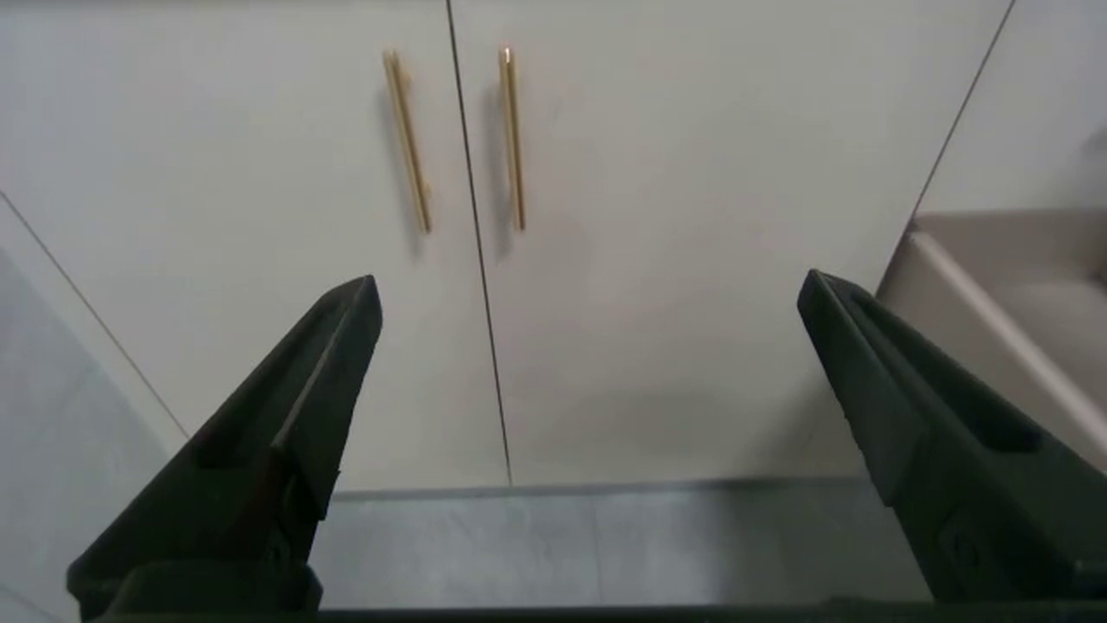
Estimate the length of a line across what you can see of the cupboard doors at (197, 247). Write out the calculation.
Actual size ≈ 37.1 cm
Edges: (48, 253), (474, 238)
Size in pixels = sqrt((474 - 48)^2 + (253 - 238)^2) = 426 px
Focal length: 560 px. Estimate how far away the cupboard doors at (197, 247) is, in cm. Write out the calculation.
Depth = focal length * actual size / size in pixels = 560 * 37.1 / 426 = 48.8 cm
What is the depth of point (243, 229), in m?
0.470
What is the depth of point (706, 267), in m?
0.518
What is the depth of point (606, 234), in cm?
48.8
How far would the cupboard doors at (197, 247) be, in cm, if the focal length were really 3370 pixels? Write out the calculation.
Depth = focal length * actual size / size in pixels = 3370 * 37.1 / 426 = 293.5 cm
